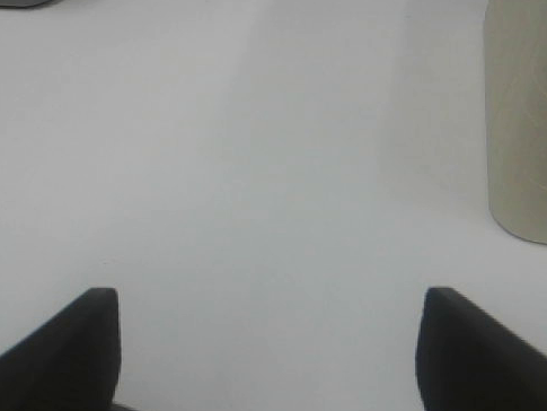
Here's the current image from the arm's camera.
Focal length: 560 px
**Question:** Looking at this photo, what's the depth of the surface at (21, 204)? Roughly is fine.
**Answer:** 435 mm

**Question:** What's the length of the vector from the surface at (21, 204) to the surface at (18, 129)? Roughly is fine.
**Answer:** 86 mm

**Question:** Check the photo: how much farther is the surface at (18, 129) than the surface at (527, 134)? Roughly is fine.
**Answer:** 119 mm

**Question:** how far the surface at (300, 401) from the surface at (96, 269)
Roughly is fine.
**Answer:** 168 mm

**Question:** How far would I have to move to get from the surface at (527, 134) to the surface at (475, 3) in a straight line? Roughly is fine.
**Answer:** 313 mm

